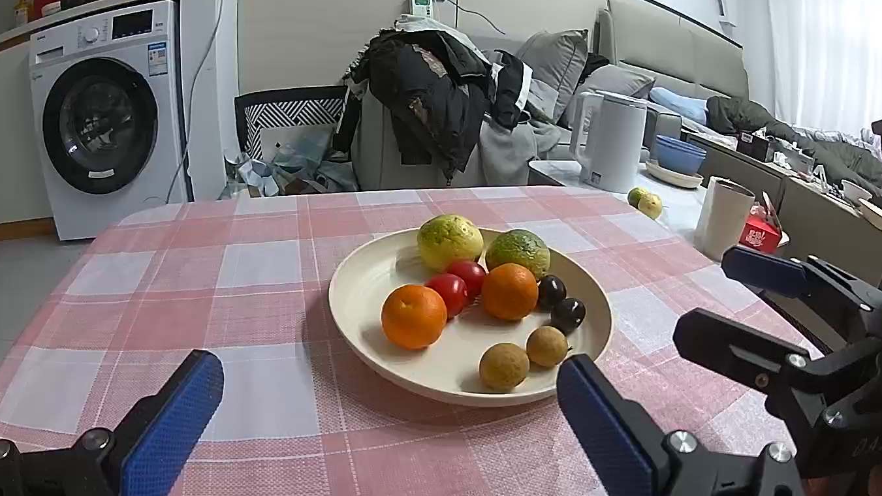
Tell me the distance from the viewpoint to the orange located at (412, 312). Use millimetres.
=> The depth is 235 millimetres.
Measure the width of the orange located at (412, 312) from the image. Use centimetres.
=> The orange located at (412, 312): about 3.9 centimetres.
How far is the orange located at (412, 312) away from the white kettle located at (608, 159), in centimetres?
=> approx 80.0 centimetres
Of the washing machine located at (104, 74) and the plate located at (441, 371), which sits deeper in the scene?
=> The washing machine is further away.
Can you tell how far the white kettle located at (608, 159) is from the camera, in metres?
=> Looks like 0.819 metres.
